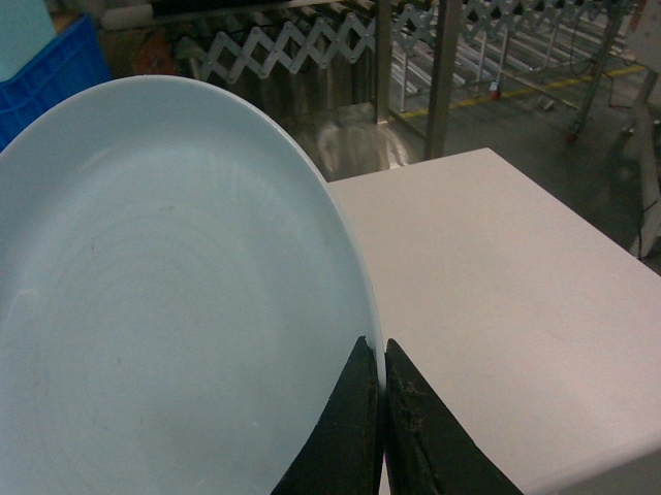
Looking through the camera, the point at x=569, y=413 is about 0.361m away.
The distance between the camera and the point at x=208, y=401 comes out to 0.124m.
A string stretched from the point at x=222, y=62 to the point at x=489, y=430 would measure 1.489m.
The point at x=176, y=281 appears at a camera distance of 0.132m.
Of the point at x=323, y=305 and the point at x=26, y=440, nearest the camera position is the point at x=323, y=305.
